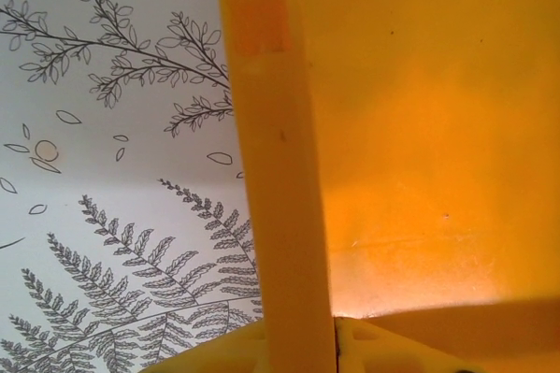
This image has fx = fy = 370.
Along the direction of approach, how far does the yellow-orange bin at (416, 111) lie ahead of the tips (cm)? Roughly is fine. Just the number.
=> 5
The yellow-orange bin at (416, 111): left or right of the hand?
=> right
I'd like to know the vertical offset, gripper frame, from my fingers' line to the yellow-orange bin at (416, 111). Report lengths in cm. Roughly is fine.
=> 5 up
